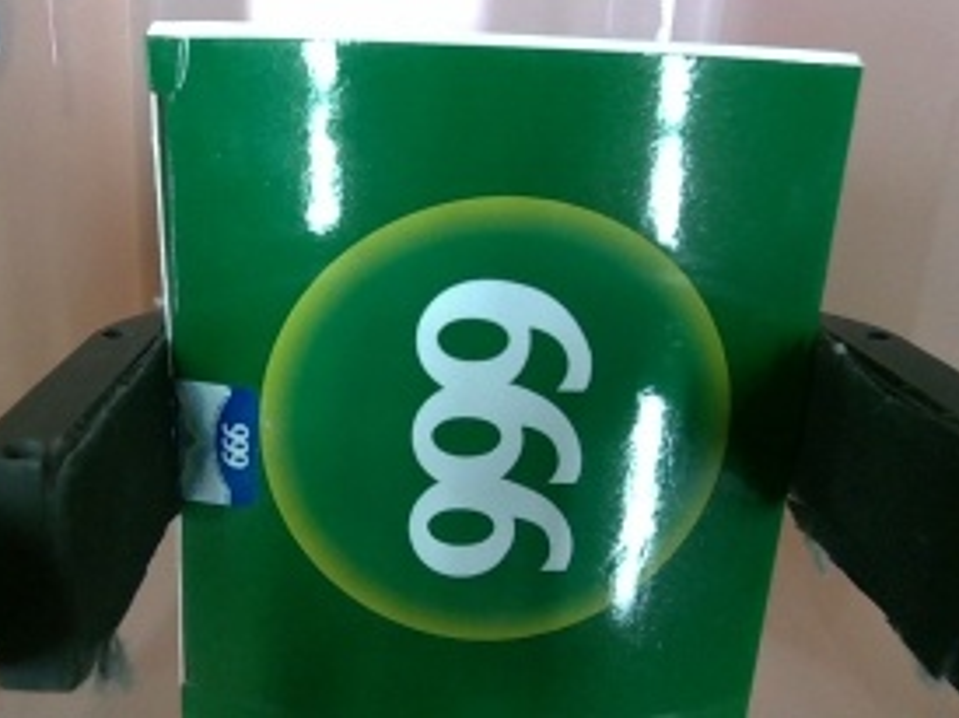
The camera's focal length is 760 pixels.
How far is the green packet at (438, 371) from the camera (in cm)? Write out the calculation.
Real size ≈ 7.2 cm
Edge pixels: (176, 371), (806, 371)
Apparent size = 806 - 176 = 630 px
Distance = focal length * real size / apparent size = 760 * 7.2 / 630 = 8.7 cm
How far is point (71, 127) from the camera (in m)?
0.186
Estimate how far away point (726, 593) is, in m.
0.091
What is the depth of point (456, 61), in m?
0.078
